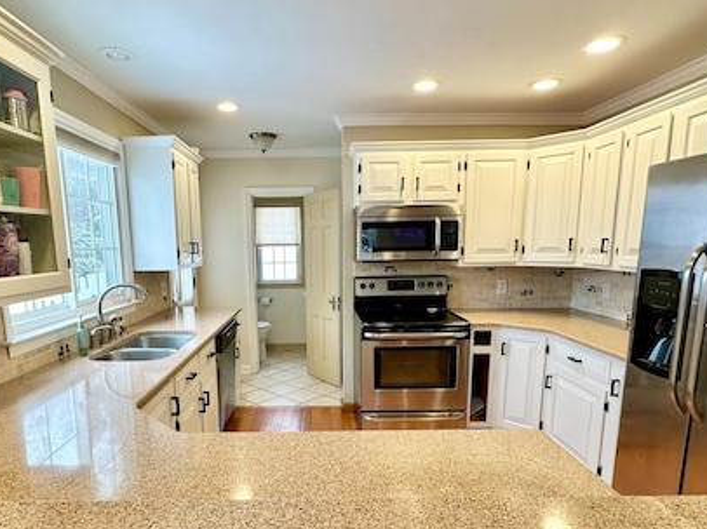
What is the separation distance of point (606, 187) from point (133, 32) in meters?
2.80

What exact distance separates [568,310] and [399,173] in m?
1.80

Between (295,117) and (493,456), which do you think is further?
(295,117)

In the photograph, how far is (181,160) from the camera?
3249 millimetres

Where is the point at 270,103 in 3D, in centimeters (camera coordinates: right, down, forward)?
(-61, -111, 318)

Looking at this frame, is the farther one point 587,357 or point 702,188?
point 587,357

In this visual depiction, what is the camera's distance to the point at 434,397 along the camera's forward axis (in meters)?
3.02

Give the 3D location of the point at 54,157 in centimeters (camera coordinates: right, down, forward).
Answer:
(-118, -41, 164)

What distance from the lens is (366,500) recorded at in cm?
64

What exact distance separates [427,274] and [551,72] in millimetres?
1552

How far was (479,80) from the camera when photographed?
9.58ft

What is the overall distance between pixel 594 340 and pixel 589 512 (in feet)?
7.26

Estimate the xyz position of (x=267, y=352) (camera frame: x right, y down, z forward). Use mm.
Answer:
(-1209, 1240, 5679)

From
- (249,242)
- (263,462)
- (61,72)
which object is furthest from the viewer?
(249,242)

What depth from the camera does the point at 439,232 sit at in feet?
10.9

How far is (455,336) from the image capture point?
301 cm

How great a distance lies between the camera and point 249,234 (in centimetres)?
462

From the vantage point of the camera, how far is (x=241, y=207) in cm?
463

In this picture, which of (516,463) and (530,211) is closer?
(516,463)

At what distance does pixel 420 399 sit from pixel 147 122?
2.95 m

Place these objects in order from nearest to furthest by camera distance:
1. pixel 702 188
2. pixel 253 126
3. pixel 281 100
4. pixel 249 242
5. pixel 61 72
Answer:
pixel 702 188 < pixel 61 72 < pixel 281 100 < pixel 253 126 < pixel 249 242

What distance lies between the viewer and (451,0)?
197cm

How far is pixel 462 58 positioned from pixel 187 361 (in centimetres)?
218
